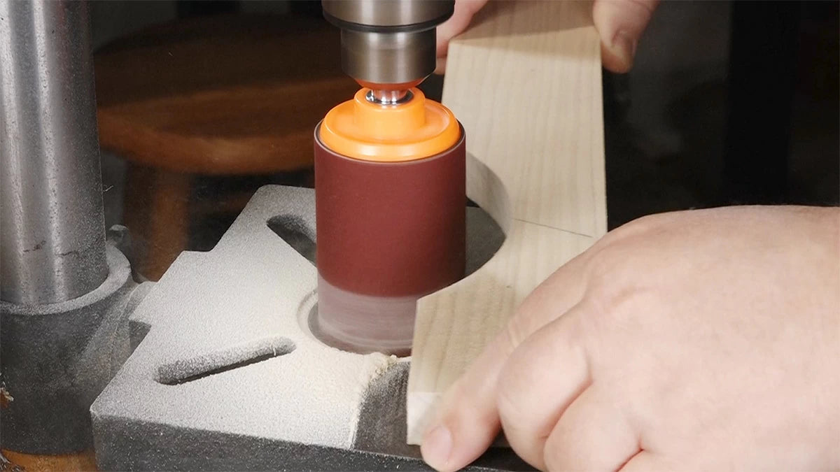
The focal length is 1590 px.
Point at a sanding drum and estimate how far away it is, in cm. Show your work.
Pixel: (385, 217)
Edge pixels: (369, 350), (410, 91)
Size in pixels = √((410 − 369)² + (350 − 91)²) = 262 px
True size ≈ 9.1 cm
Depth = focal length × true size ÷ size in pixels = 1590 × 9.1 ÷ 262 = 55.2 cm
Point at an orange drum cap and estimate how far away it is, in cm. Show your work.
Pixel: (389, 129)
Edge pixels: (320, 129), (459, 129)
Size in pixels = 459 − 320 = 139 px
True size ≈ 4.8 cm
Depth = focal length × true size ÷ size in pixels = 1590 × 4.8 ÷ 139 = 54.9 cm
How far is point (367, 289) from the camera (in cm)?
55.8
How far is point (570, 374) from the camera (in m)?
0.502
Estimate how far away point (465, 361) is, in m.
0.536
